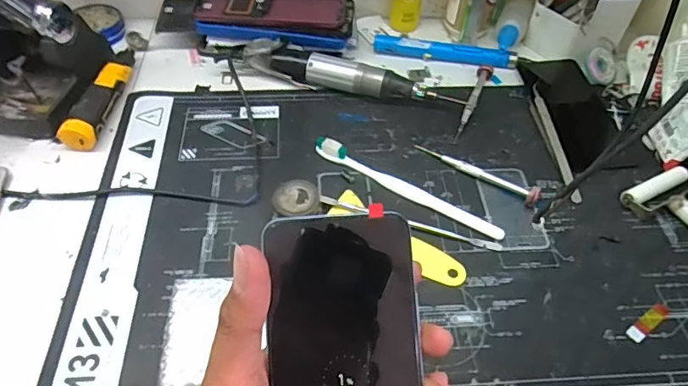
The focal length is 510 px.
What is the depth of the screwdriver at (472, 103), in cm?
53.7
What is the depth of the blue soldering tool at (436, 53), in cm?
58.7
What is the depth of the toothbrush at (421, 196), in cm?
45.7
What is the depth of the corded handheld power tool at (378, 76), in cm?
53.6
